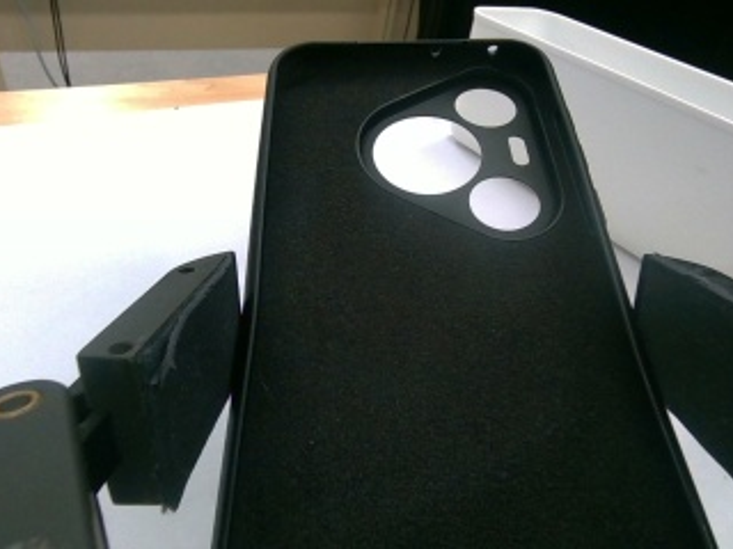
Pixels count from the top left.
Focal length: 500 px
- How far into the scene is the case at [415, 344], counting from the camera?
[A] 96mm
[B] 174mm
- [A] 96mm
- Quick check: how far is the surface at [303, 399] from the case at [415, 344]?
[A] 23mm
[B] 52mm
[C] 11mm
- [A] 23mm
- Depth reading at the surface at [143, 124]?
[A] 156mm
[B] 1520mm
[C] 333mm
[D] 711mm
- [C] 333mm
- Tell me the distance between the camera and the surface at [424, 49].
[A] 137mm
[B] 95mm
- [A] 137mm
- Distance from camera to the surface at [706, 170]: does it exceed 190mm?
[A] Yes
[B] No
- [A] Yes
